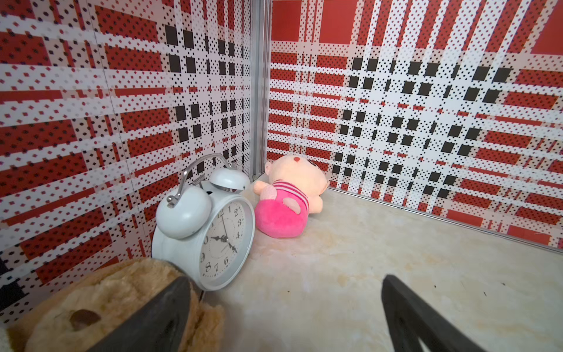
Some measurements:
> From this vantage point, how far off is the plush doll at (290, 198)?
304 millimetres
> With the gripper opened to 60 millimetres, will the plush doll at (290, 198) fit between the fingers?
Nope
> What's the spatial distance between the plush doll at (290, 198) and the brown teddy bear at (118, 289)?
212 millimetres
